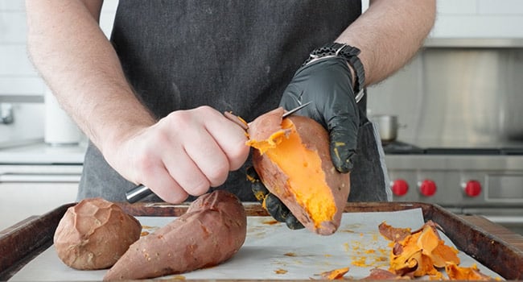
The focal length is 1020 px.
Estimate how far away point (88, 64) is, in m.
1.32
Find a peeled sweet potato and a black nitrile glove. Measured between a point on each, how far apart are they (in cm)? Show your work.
Peeled sweet potato: at (300, 169), depth ~ 108.5 cm
Black nitrile glove: at (328, 105), depth ~ 111.0 cm
Offset across the image ~ 7.6 cm
Depth offset = 111.0 - 108.5 = 2.5 cm
Total distance = sqrt(offset across the image**2 + depth offset**2) = sqrt(7.6**2 + 2.5**2) = 8.0 cm
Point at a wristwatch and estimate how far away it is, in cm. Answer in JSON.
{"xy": [347, 56], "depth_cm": 121.9}
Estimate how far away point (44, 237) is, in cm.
125.8
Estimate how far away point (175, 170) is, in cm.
107.8
